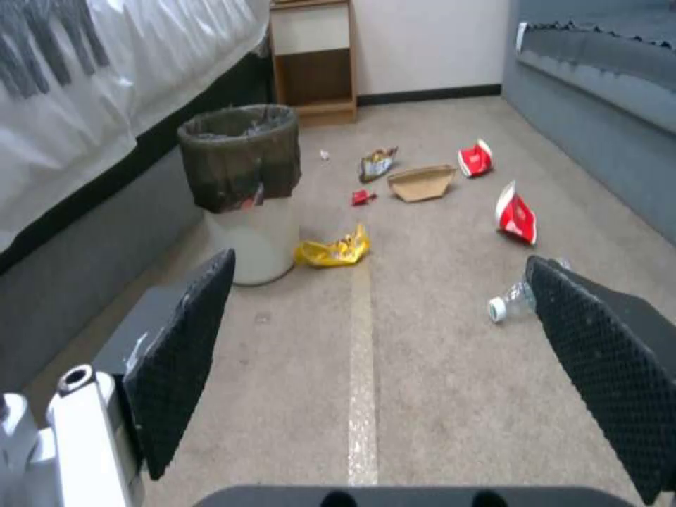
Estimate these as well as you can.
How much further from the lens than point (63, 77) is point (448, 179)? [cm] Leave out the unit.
48.1
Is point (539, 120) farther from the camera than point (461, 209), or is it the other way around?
point (539, 120)
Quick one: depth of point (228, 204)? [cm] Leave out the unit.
66.8
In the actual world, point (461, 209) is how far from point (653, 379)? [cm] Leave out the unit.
93.4
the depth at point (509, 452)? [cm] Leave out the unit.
44.2
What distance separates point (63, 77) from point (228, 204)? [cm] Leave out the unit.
29.5
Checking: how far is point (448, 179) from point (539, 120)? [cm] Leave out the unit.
66.1
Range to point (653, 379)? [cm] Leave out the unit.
7.1
